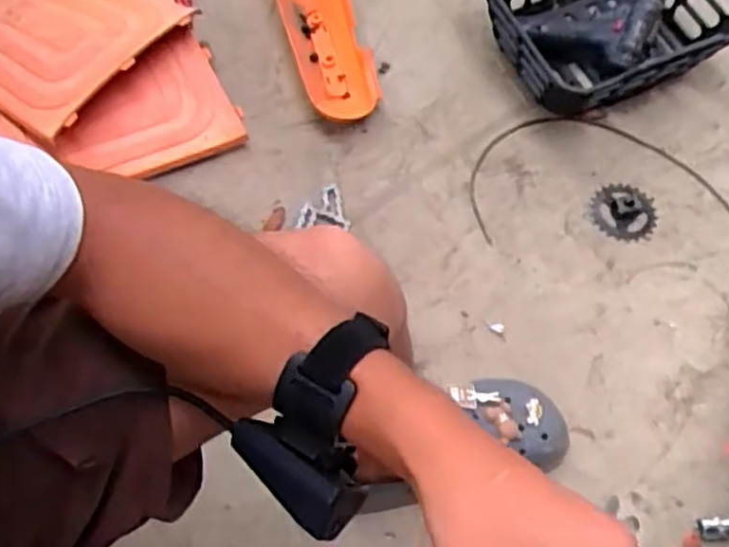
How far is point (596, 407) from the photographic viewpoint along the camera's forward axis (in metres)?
0.86

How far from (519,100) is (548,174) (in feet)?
0.41

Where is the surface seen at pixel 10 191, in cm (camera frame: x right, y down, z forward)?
(-15.9, -3.7, 33.4)

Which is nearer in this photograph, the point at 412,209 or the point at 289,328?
the point at 289,328

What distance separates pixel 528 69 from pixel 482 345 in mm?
382

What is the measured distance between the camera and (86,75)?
0.96m

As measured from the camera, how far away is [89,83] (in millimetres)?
965

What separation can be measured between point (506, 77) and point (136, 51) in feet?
1.68

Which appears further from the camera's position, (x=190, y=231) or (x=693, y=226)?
(x=693, y=226)

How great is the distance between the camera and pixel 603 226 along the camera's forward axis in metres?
0.96

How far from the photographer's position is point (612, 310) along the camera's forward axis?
914 mm

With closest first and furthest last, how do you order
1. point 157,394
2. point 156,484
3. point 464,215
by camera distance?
point 157,394
point 156,484
point 464,215

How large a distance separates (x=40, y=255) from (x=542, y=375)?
2.138ft

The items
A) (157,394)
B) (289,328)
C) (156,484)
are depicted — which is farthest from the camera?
(156,484)

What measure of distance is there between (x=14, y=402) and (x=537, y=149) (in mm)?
784

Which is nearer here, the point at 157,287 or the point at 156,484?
the point at 157,287

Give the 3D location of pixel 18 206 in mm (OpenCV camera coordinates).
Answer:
(-155, -30, 334)

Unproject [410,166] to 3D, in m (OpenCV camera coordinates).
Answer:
(0.063, -0.146, 1.002)

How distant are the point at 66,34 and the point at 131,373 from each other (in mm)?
767

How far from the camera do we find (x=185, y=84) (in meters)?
1.01

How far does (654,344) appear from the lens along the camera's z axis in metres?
0.89

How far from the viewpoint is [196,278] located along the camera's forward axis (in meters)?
0.35

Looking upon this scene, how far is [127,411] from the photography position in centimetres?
41.8
